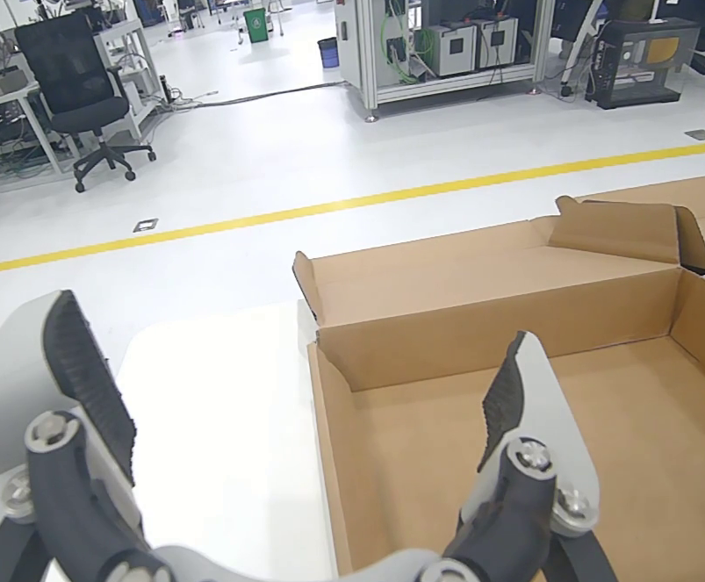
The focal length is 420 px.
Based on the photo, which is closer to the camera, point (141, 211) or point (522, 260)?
point (522, 260)

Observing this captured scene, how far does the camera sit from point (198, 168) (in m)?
2.661

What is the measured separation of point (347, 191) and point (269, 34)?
4490mm

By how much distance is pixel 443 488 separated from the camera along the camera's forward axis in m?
0.300

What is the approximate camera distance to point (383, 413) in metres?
0.353

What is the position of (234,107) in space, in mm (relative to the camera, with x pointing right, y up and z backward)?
(-1014, 1595, -3591)

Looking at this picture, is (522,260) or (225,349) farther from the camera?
(522,260)

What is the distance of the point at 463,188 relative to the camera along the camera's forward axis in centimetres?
211.2

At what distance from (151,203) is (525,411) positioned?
2.629 meters

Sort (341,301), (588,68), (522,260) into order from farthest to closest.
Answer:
(588,68), (522,260), (341,301)

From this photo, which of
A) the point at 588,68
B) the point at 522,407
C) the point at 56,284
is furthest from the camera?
the point at 588,68

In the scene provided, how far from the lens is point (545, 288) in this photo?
1.215ft

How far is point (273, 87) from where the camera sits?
3.847 metres

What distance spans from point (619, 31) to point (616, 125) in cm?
58.3

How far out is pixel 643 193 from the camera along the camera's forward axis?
59.4 cm

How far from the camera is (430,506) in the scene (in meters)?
0.289

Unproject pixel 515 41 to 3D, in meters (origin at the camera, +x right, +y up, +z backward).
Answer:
(1.079, 1.655, -2.964)

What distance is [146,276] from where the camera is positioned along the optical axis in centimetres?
177.3

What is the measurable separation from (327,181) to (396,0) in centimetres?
132.7

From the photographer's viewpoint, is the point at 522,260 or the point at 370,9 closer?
the point at 522,260

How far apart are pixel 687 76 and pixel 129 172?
12.625ft

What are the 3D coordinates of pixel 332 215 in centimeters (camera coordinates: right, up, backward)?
(-9.7, 35.7, -202.2)

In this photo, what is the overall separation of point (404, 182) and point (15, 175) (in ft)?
10.081
